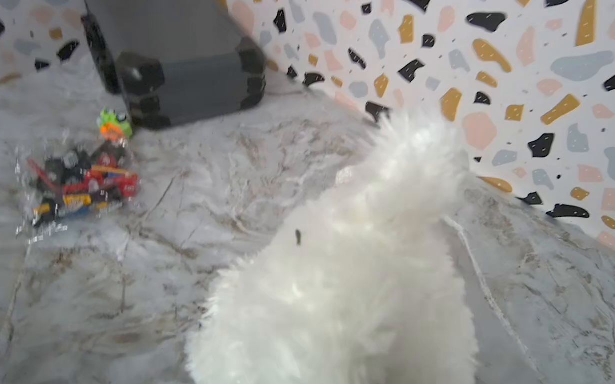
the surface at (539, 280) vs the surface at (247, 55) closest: surface at (539, 280)
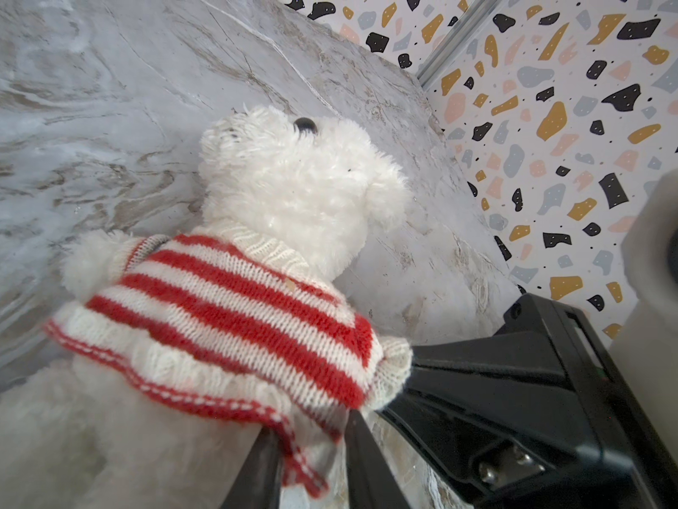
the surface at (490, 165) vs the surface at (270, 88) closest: surface at (270, 88)
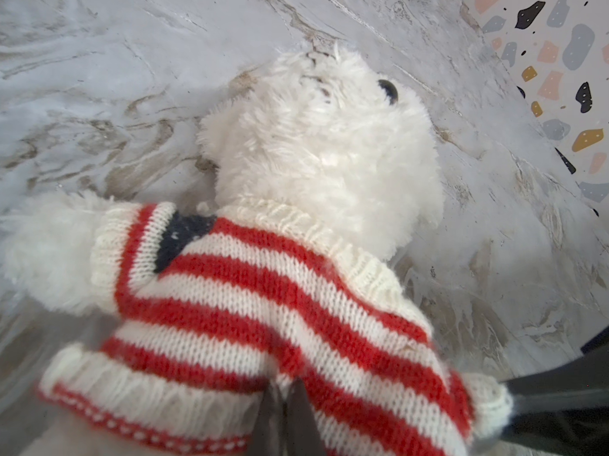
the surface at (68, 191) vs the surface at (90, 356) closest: surface at (90, 356)
